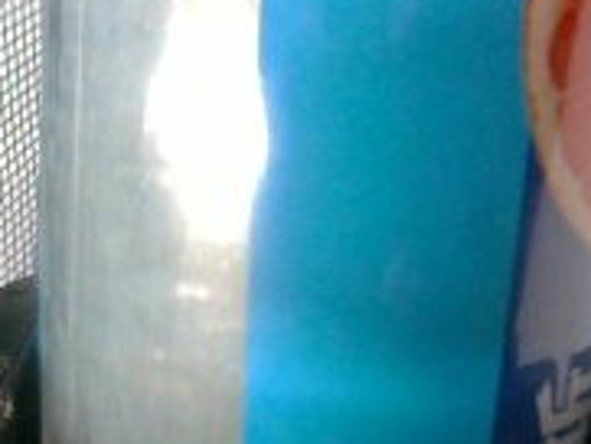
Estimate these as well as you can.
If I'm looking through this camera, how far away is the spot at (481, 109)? ~0.055 m.
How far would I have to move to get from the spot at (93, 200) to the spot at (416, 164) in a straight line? ~0.027 m.
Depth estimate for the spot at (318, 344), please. ~0.057 m.
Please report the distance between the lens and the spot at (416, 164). ~0.055 m.
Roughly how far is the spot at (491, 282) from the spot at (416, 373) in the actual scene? ~0.009 m.
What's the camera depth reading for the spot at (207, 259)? ~0.057 m.
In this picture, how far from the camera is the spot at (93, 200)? ~0.059 m.
